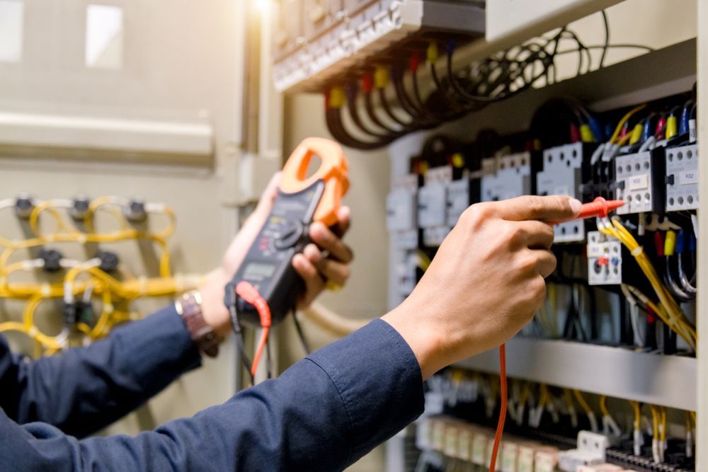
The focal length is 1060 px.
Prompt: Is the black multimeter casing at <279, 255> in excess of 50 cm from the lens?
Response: yes

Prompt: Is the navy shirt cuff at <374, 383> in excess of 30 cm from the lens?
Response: yes

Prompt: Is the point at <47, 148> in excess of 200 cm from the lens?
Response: no

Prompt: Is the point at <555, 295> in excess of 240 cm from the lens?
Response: no

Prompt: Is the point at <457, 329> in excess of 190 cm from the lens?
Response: no

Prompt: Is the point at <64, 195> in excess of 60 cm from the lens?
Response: yes

